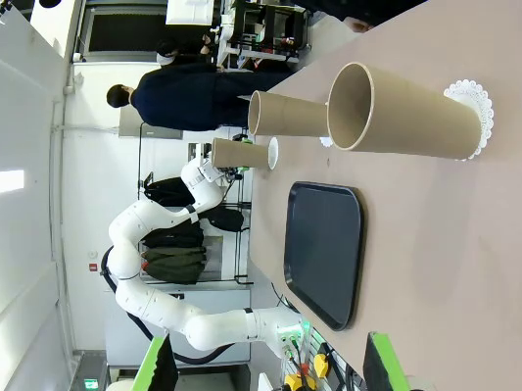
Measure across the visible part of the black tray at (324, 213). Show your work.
True size ~ 26.7 cm
Opposite edges: (319, 317), (327, 186)
Apparent size = sqrt((327 - 319)**2 + (317 - 186)**2) = 131 px
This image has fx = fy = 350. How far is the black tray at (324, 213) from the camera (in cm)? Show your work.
Distance from the camera = focal length * true size / apparent size = 350 * 26.7 / 131 = 71.3 cm
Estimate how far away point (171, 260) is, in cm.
420.8
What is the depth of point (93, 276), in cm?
433.4
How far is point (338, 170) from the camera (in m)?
0.650
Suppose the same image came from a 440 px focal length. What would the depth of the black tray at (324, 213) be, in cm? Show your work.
Distance from the camera = focal length * true size / apparent size = 440 * 26.7 / 131 = 89.7 cm
